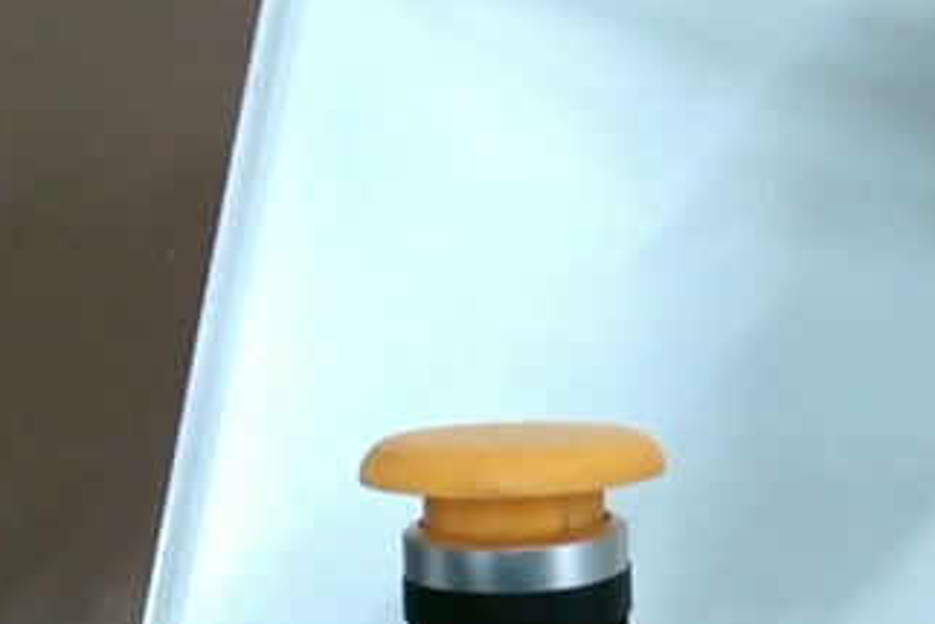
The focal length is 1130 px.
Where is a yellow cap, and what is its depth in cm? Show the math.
Pixel: (497, 483)
Opposite edges: (370, 486), (614, 486)
Apparent span = 614 - 370 = 244 px
Physical span ≈ 3.0 cm
Distance from the camera = focal length × physical span / apparent span = 1130 × 3.0 / 244 = 13.9 cm
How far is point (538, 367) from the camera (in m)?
0.225
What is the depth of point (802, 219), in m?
0.222
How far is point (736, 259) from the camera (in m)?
0.223
